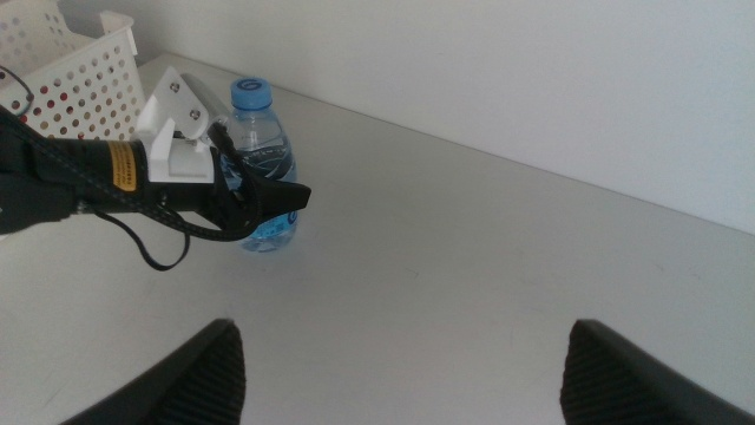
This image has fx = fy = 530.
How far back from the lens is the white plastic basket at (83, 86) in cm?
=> 55.5cm.
